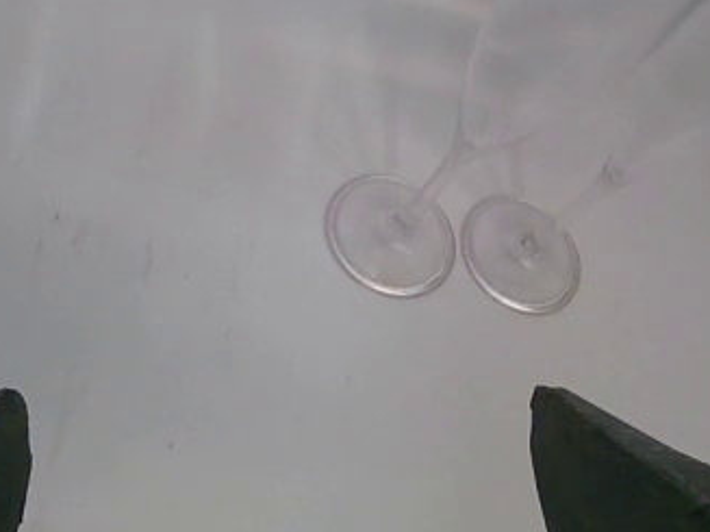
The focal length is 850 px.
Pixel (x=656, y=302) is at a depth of 18.8 inches.
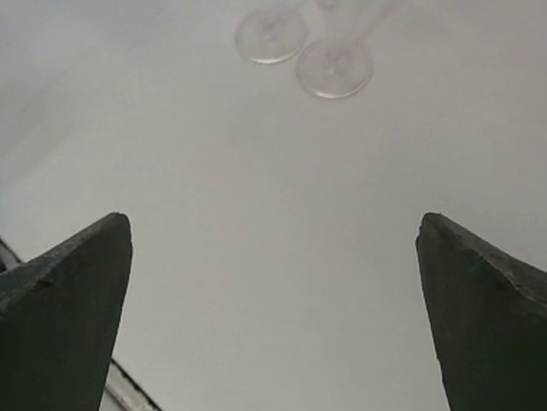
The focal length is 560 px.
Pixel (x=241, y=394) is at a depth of 16.6 inches.
